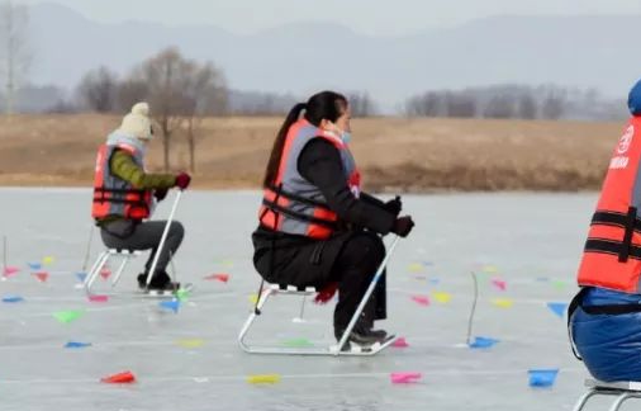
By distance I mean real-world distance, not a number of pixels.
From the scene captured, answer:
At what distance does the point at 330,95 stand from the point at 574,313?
17.6 feet

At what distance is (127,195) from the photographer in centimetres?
1716

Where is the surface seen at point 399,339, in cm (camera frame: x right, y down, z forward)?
(52, 88, 1319)

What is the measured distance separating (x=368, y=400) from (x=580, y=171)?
6114cm

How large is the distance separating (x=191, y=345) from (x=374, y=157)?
65657 millimetres

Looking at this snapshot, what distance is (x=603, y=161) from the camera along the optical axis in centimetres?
7845

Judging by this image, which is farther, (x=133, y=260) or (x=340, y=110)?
(x=133, y=260)

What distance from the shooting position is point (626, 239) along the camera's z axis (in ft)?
22.9

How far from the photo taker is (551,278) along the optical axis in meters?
20.0

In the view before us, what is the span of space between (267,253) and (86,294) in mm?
4984

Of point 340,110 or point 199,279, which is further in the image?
point 199,279

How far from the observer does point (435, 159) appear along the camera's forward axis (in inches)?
3098

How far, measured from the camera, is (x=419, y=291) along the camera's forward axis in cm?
1799

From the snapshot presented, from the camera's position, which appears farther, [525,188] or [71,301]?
[525,188]

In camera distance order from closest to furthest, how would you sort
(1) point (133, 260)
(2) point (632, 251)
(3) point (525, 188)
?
1. (2) point (632, 251)
2. (1) point (133, 260)
3. (3) point (525, 188)

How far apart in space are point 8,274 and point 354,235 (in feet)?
26.1

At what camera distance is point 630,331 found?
22.9 ft

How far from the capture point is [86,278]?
1871 centimetres

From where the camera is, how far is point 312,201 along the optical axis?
12.5m

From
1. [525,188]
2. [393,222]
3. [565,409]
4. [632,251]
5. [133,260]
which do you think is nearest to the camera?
[632,251]

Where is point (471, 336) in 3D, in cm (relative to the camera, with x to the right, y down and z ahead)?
(104, 90, 1378)

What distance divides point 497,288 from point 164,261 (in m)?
3.19

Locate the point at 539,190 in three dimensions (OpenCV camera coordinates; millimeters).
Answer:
(6774, -453, 62068)
